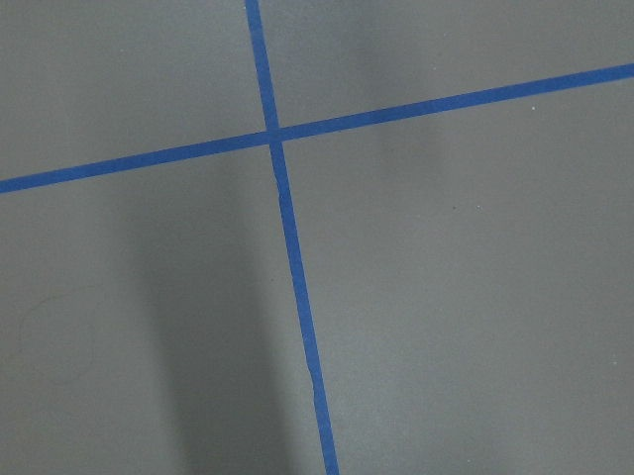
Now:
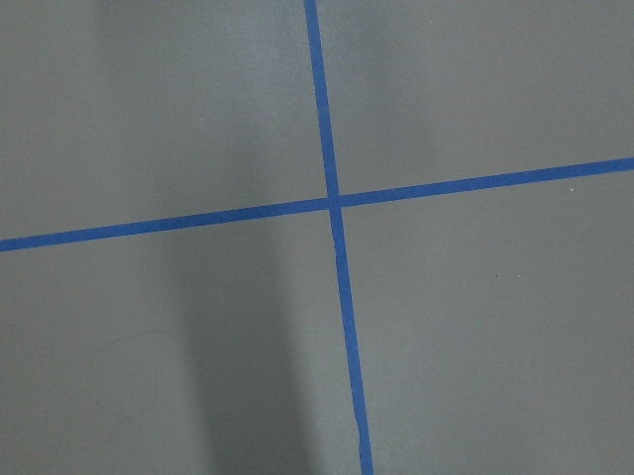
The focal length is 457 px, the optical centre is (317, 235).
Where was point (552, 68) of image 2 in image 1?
out of view
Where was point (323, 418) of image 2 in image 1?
[274, 369]
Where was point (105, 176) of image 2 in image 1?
[22, 120]
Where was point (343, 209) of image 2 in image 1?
[284, 143]
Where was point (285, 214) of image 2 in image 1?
[221, 152]
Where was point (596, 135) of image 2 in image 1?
[559, 46]
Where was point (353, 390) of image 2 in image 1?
[304, 338]
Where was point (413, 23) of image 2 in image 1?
out of view
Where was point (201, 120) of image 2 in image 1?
[123, 51]
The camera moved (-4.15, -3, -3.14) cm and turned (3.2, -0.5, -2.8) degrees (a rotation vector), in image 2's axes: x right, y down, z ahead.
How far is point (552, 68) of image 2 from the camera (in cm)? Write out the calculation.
Same point in image 1: out of view, so can't triangulate
Depth by eye ≈ 38.0 cm
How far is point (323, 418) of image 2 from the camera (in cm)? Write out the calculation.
Same point in image 1: (274, 369)
Lens distortion: small
Without the rotation = (274, 369) rotated by (-3.2, 0.5, 2.8) degrees = (270, 395)
Disparity in x = 270 - 323 = -53 px
Pixels from centre = 270 - 317 = -47 px
Depth = (focal length · move right - pixels from centre · move ahead) / disparity = (457 · (-4.15) - (-47) · (-3.14)) / (-53) = (-1896.55 - 147.58) / (-53) = -2044.13 / (-53) = 38.6 cm
